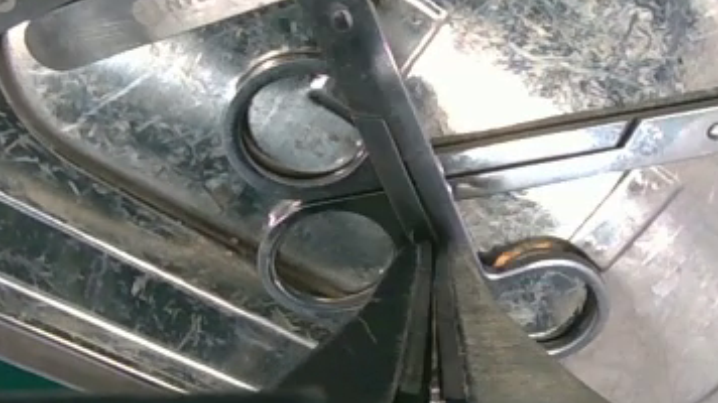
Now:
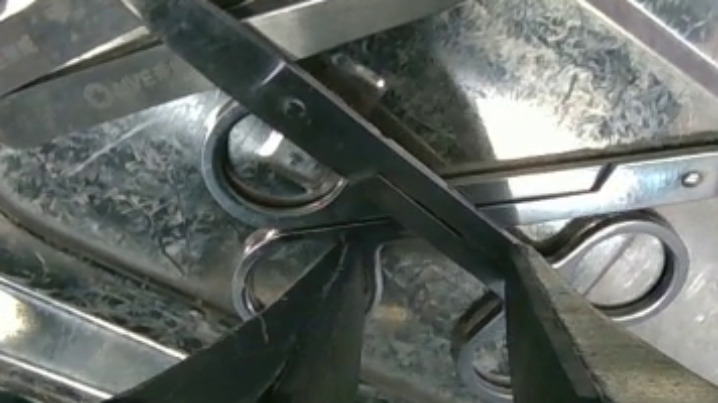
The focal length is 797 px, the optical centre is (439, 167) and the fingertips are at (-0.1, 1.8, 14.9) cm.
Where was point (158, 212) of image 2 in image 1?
[200, 143]
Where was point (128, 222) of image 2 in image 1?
[168, 152]
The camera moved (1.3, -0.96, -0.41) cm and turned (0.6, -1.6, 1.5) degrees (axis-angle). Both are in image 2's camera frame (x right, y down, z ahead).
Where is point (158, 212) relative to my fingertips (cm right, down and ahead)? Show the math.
In image 1: (200, 143)
Lens distortion: small
Without the rotation = (200, 143) rotated by (-0.6, 1.6, -1.5) degrees = (224, 157)
Disparity in x = 224 - 158 = 66 px
Pixels from centre = 224 - 439 = -215 px
Depth = (focal length * move right - pixels from centre * move ahead) / disparity = (797 * 1.3 - (-215) * (-0.41)) / 66 = (1036.1 - 88.15) / 66 = 947.95 / 66 = 14.4 cm
Right of the camera = (x - centre x) * depth / focal length = (158 - 439) * 14.4 / 797 = -5.1 cm
Down from the camera = (y - centre y) * depth / focal length = (212 - 167) * 14.4 / 797 = 0.8 cm
From the fingertips = (right, down, depth) - fingertips = (-5.1, 0.8, 14.4) - (-0.1, 1.8, 14.9) = (-5.0, -1.0, -0.5) cm
Between the fingers? maybe
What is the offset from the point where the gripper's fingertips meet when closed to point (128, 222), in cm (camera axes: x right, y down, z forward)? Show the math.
In image 1: (168, 152)
Lens distortion: small
Without the rotation = (168, 152) rotated by (-0.6, 1.6, -1.5) degrees = (192, 167)
Disparity in x = 192 - 128 = 64 px
Pixels from centre = 192 - 439 = -247 px
Depth = (focal length * move right - pixels from centre * move ahead) / disparity = (797 * 1.3 - (-247) * (-0.41)) / 64 = (1036.1 - 101.27) / 64 = 934.83 / 64 = 14.6 cm
Right of the camera = (x - centre x) * depth / focal length = (128 - 439) * 14.6 / 797 = -5.7 cm
Down from the camera = (y - centre y) * depth / focal length = (222 - 167) * 14.6 / 797 = 1.0 cm
From the fingertips = (right, down, depth) - fingertips = (-5.7, 1.0, 14.6) - (-0.1, 1.8, 14.9) = (-5.6, -0.8, -0.3) cm
Between the fingers? no
